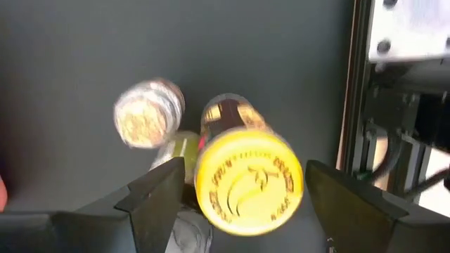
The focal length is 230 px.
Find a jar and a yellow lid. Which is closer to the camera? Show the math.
Jar: at (149, 107), depth ≈ 13.9 cm
Yellow lid: at (249, 183), depth ≈ 9.6 cm
Comparison: 9.6 < 13.9
Closer: yellow lid
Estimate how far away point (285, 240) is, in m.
0.247
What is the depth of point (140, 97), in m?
0.139
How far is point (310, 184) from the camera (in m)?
0.101
